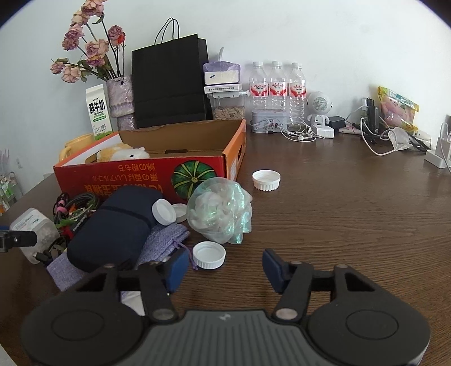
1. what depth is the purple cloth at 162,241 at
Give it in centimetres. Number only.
19.7
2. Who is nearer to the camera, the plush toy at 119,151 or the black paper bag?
plush toy
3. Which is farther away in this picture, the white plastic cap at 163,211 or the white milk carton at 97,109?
white milk carton
